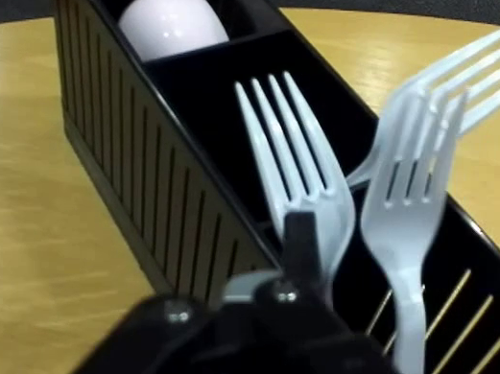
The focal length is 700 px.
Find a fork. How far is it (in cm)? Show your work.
Position in the image: (405, 196)
Opposite edges: (360, 231), (431, 242)
Size in the image = sqrt((431 - 360)^2 + (242 - 231)^2) = 72 px
Physical size ≈ 2.3 cm
Distance from the camera = focal length * physical size / size in the image = 700 * 2.3 / 72 = 22.4 cm
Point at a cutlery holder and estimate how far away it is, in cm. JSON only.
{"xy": [149, 112], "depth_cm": 22.7}
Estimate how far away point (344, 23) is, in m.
0.48
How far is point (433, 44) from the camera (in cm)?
48.5
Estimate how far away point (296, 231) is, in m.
0.15
